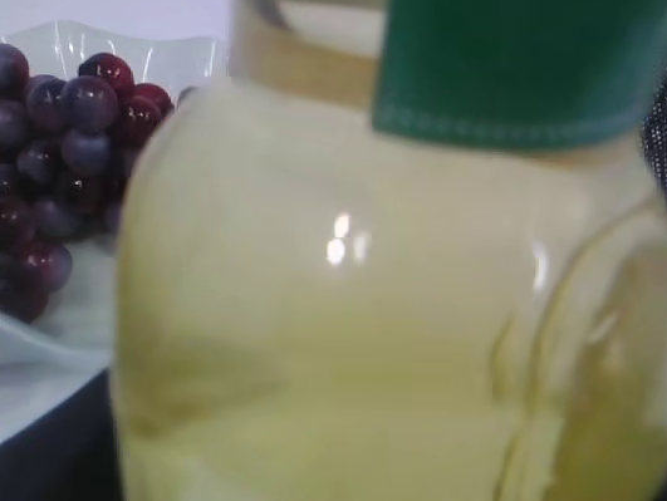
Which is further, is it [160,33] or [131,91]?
[160,33]

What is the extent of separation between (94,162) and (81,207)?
0.099ft

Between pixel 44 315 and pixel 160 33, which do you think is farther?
pixel 160 33

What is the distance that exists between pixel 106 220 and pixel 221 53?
0.365 feet

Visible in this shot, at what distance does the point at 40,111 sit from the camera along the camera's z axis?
215 mm

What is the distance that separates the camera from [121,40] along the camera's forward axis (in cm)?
31.1

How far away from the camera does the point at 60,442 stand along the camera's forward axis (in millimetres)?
83

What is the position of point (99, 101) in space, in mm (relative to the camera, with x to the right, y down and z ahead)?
(-79, -50, 207)

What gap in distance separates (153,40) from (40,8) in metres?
0.243

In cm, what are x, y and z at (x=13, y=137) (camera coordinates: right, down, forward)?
(-11.8, -4.2, 22.8)

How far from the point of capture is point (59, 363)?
0.203 m

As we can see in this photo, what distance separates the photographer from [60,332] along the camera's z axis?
0.218 m

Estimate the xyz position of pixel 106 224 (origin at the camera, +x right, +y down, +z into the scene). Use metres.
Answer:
(-0.093, -0.011, 0.253)

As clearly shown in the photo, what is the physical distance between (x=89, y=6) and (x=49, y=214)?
0.332 m

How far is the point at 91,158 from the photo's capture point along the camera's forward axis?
218 mm

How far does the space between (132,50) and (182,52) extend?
26 mm

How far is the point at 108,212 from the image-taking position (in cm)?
24.6

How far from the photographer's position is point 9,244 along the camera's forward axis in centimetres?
19.1

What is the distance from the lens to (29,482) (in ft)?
0.241

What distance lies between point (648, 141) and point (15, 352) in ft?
0.809
